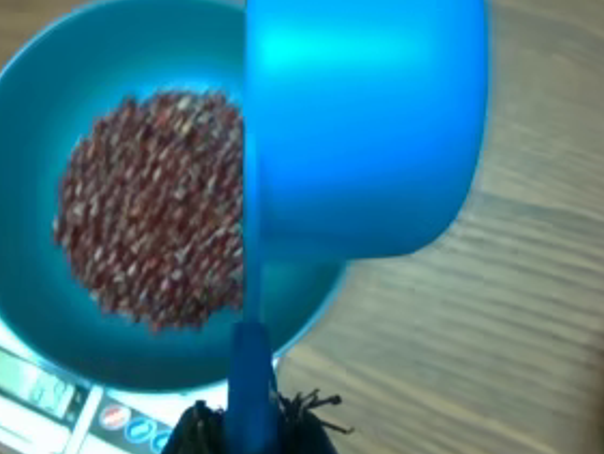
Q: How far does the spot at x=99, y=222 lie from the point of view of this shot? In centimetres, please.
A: 32.6 centimetres
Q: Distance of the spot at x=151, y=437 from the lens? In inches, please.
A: 13.8 inches
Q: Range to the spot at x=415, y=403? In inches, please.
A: 14.6 inches
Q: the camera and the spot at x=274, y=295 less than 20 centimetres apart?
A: no
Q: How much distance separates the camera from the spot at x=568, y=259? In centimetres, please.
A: 37.8 centimetres
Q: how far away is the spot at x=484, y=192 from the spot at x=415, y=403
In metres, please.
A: 0.118 metres
